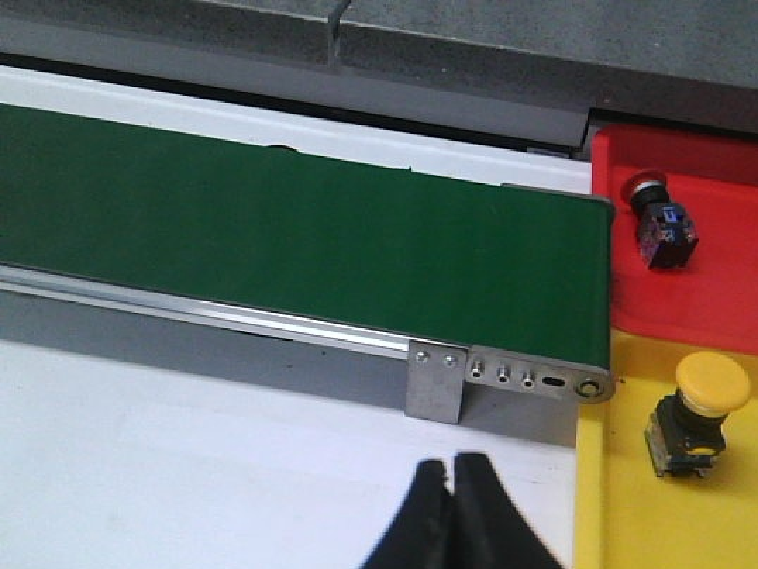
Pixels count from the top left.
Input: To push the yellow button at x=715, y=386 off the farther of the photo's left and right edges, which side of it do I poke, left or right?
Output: right
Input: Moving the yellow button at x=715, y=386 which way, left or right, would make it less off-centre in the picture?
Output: left
